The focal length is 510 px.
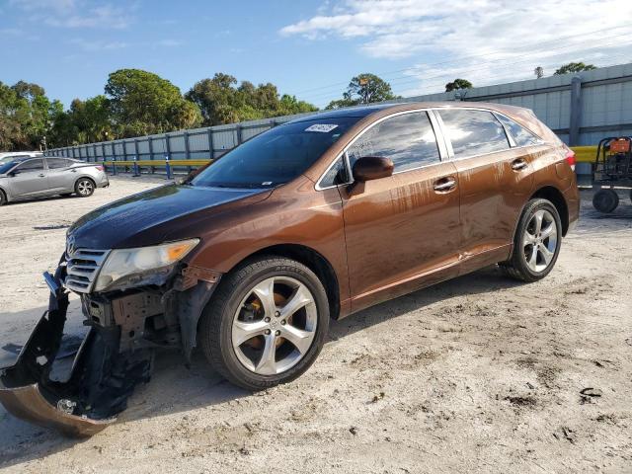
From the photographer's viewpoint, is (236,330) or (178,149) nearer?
(236,330)

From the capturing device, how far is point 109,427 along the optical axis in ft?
9.41

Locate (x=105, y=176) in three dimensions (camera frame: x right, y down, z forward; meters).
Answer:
(-7.05, -2.03, 17.11)

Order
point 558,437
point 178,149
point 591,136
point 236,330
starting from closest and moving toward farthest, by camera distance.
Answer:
point 558,437 → point 236,330 → point 591,136 → point 178,149

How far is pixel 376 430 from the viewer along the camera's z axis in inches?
105

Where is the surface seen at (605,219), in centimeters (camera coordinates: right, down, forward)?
(457, -27, 807)

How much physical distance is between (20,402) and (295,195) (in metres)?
1.84

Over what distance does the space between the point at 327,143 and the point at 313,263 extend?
87 cm

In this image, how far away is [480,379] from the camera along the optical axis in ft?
10.2

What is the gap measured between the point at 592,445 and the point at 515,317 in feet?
5.61

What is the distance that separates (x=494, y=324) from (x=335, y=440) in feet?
6.24

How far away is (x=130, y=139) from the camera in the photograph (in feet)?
122

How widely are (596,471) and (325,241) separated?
1.86 m

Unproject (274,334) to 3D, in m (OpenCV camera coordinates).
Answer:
(-0.25, 0.59, 3.10)

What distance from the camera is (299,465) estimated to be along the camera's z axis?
7.95 feet

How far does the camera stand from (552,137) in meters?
5.06

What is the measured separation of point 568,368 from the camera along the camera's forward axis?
10.5 ft

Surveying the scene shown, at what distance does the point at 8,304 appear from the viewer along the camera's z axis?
5152mm

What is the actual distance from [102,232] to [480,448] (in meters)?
2.39

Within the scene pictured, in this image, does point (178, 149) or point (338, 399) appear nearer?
point (338, 399)

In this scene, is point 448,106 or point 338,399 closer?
point 338,399

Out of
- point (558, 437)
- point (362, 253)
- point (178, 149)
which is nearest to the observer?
point (558, 437)

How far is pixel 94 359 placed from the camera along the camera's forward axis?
3.03 meters
